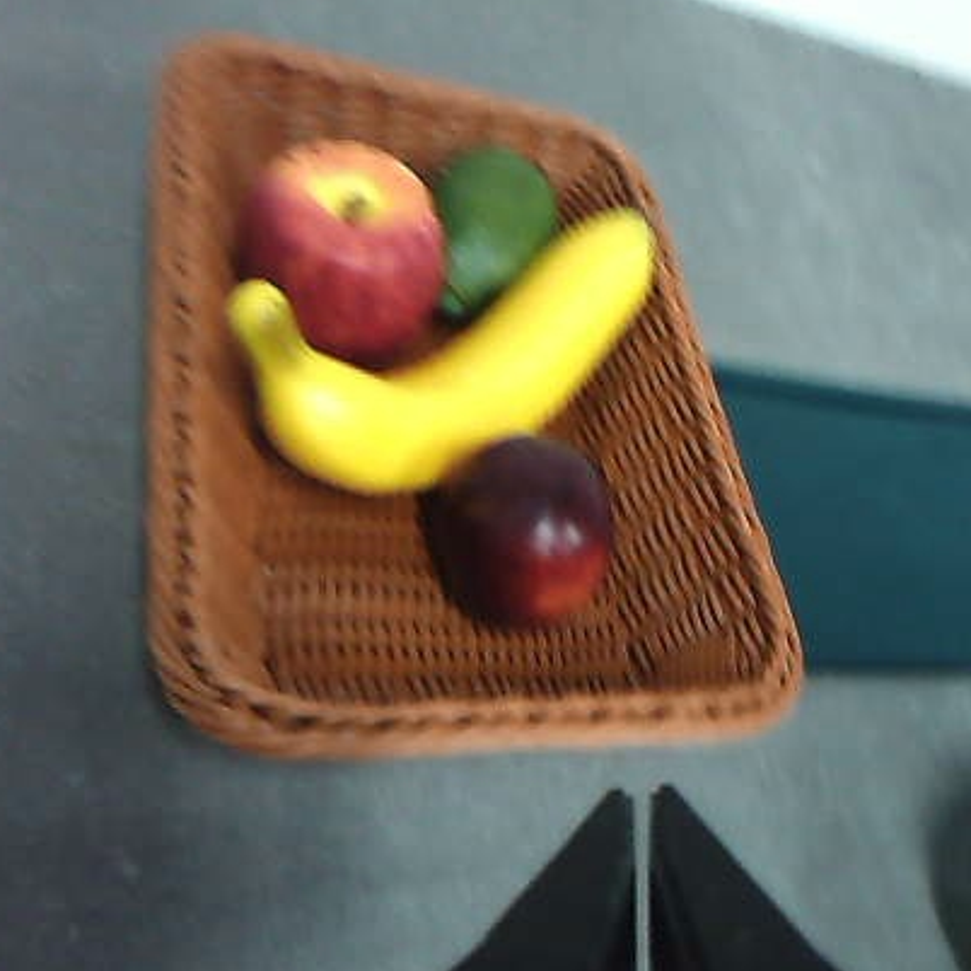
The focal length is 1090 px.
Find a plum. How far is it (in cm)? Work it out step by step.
Position in the image: (530, 525)
Endpoints: (498, 446), (544, 626)
Size in pixels = √((544 - 498)² + (626 - 446)²) = 186 px
Actual size ≈ 6.0 cm
Distance from the camera = focal length × actual size / size in pixels = 1090 × 6.0 / 186 = 35.2 cm
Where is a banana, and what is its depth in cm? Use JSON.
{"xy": [457, 375], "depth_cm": 37.9}
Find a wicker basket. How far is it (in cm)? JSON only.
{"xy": [216, 677], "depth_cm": 27.2}
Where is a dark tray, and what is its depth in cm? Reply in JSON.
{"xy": [940, 530], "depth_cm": 52.5}
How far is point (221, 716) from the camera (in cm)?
27.1
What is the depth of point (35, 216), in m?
0.405
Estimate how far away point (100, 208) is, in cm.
42.0
